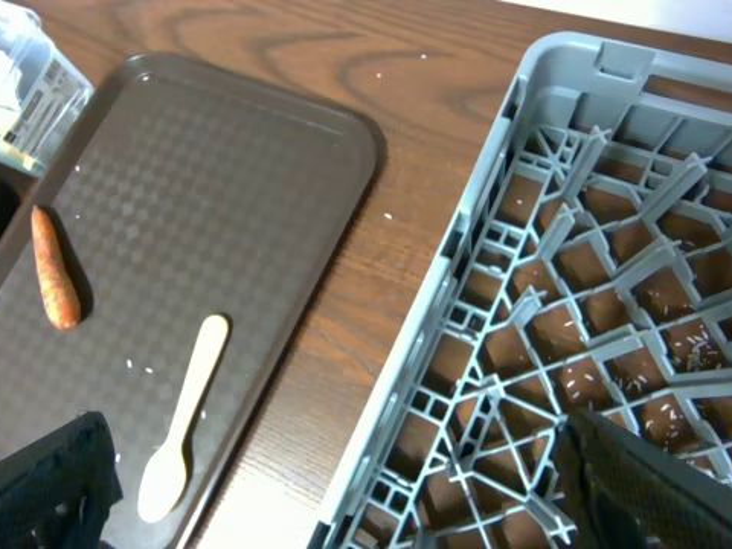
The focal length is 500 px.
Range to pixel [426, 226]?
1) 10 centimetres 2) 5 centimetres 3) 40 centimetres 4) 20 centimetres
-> 3) 40 centimetres
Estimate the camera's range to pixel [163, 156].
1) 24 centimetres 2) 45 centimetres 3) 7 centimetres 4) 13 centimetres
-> 2) 45 centimetres
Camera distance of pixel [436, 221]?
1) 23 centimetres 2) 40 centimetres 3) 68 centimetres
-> 2) 40 centimetres
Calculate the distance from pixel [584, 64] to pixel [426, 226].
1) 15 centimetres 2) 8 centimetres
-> 1) 15 centimetres
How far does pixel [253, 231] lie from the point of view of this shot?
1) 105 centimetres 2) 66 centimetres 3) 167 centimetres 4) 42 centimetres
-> 4) 42 centimetres
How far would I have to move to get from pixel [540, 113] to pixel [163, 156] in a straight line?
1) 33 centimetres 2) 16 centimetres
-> 1) 33 centimetres
